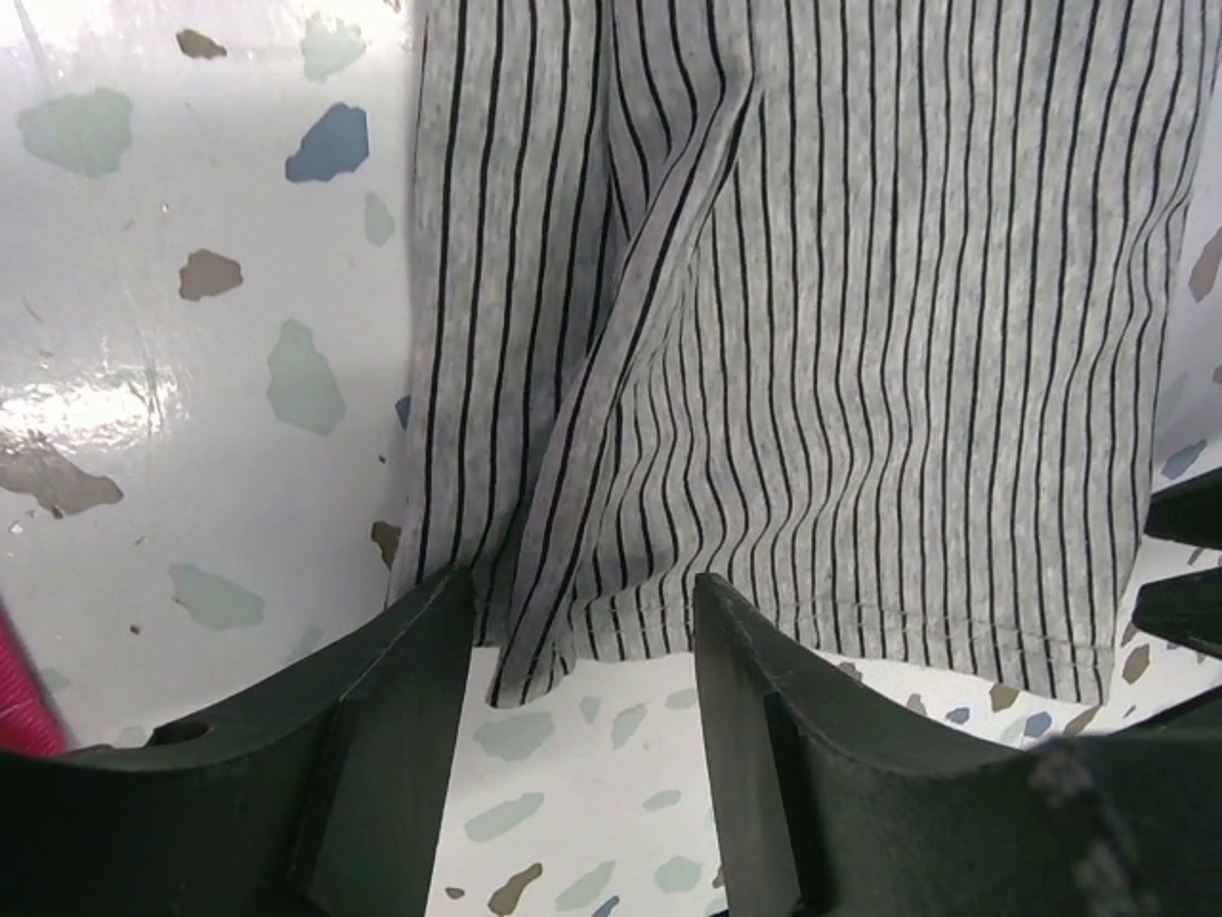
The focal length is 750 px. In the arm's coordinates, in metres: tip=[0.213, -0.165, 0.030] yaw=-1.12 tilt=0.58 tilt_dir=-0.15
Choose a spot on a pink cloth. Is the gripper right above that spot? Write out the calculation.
Pink cloth: at (31, 730)
Spot straight below the gripper: (575, 576)
Offset right in the image ≈ -0.101 m
Offset up in the image ≈ -0.019 m
Image right, in the arm's axes = (cos(yaw), sin(yaw)) = (cos(-1.12), sin(-1.12)) = (0.436, -0.900)
Image up, in the arm's axes = (-sin(yaw), cos(yaw)) = (0.900, 0.436)
Move = offset right × image right + offset up × image up = -0.101 × (0.436, -0.900) + (-0.019) × (0.900, 0.436) = (-0.061, 0.083) m
Goal = tip + move = (0.213, -0.165) + (-0.061, 0.083) = (0.152, -0.082) m
Length of the move = √((-0.061)² + 0.083²) = 0.103 m
Lined up (within 0.02 m)? 0.103 ≥ 0.02, so no
